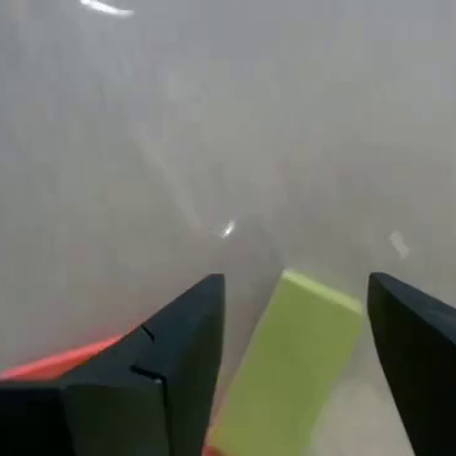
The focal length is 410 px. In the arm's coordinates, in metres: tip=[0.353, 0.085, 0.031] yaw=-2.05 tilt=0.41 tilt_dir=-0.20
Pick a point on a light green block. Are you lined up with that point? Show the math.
Light green block: pixel (294, 361)
Going straight down, the gripper lands at: (308, 283)
Offset right in the picture ≈ -0.005 m
Offset up in the picture ≈ -0.026 m
Picture right, in the arm's axes = (cos(yaw), sin(yaw)) = (cos(-2.05), sin(-2.05)) = (-0.461, -0.887)
Picture up, in the arm's axes = (-sin(yaw), cos(yaw)) = (0.887, -0.461)
Move = offset right * picture right + offset up * picture up = -0.005 * (-0.461, -0.887) + (-0.026) * (0.887, -0.461) = (-0.021, 0.016) m
Target = tip + move = (0.353, 0.085) + (-0.021, 0.016) = (0.332, 0.101) m
Distance to move = sqrt((-0.021)^2 + 0.016^2) = 0.026 m
Lined up (within 0.02 m)? 0.026 >= 0.02, so no
